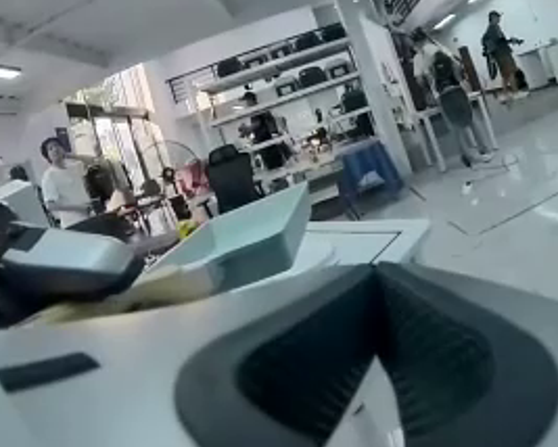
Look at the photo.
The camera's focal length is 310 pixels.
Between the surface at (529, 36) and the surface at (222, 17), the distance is 14 feet.
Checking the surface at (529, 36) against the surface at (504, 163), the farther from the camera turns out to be the surface at (529, 36).
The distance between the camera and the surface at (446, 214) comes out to 8 feet.
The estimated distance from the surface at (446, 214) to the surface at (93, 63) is 15 feet.
